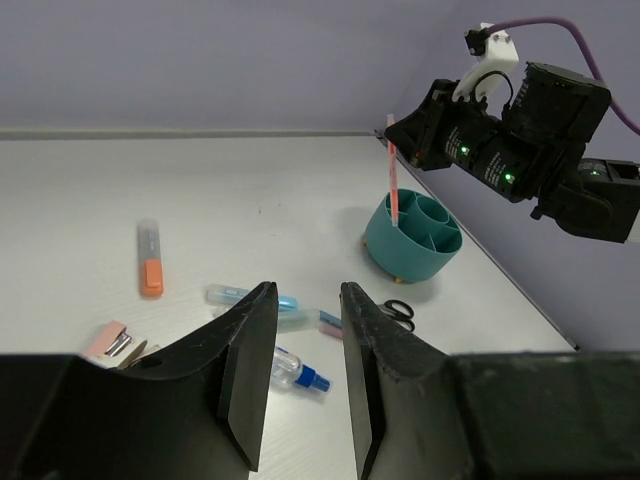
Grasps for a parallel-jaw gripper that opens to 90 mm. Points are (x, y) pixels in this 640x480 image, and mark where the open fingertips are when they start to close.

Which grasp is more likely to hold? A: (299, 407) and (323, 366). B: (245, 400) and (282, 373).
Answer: A

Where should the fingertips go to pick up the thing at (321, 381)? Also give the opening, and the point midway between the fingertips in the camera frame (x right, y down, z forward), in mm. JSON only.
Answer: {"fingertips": [[264, 358], [331, 392]], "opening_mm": 88, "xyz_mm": [-29, 152, 460]}

